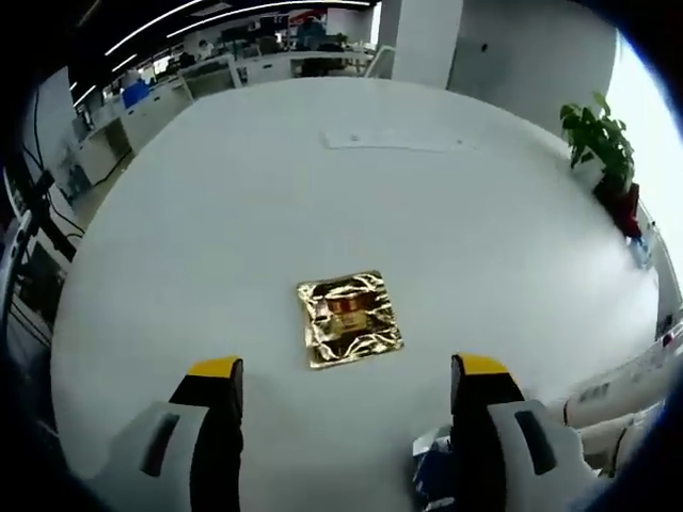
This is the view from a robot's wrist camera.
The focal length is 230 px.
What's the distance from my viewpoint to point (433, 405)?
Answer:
about 11.8cm
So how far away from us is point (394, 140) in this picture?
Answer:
about 31.5cm
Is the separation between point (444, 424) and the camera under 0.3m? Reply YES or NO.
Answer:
YES
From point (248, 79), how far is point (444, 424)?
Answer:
about 229.9cm
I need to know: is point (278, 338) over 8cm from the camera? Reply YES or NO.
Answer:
YES
